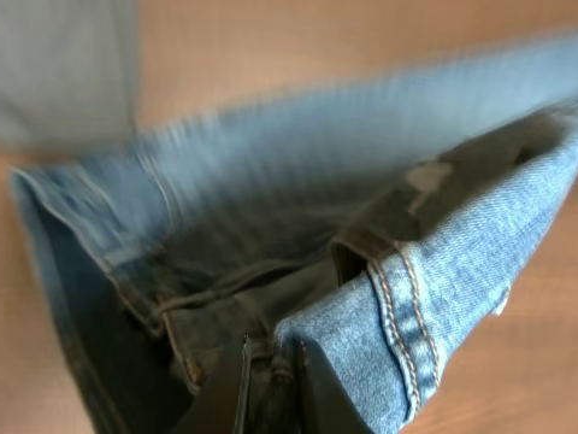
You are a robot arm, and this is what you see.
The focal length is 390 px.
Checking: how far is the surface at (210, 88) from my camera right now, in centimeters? 38.9
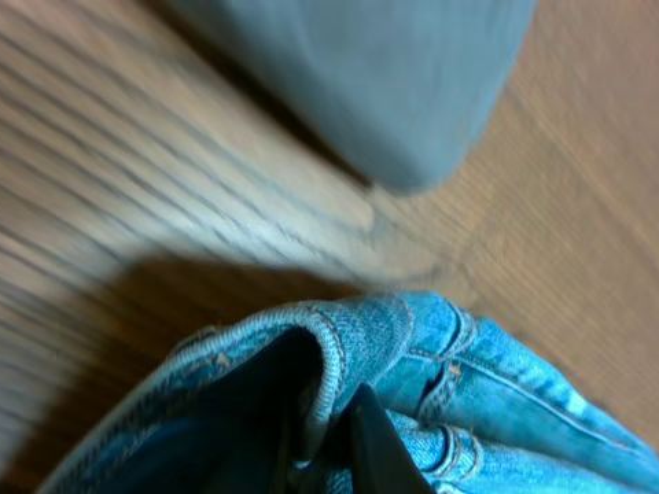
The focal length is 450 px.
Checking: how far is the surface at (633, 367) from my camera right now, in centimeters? 26.3
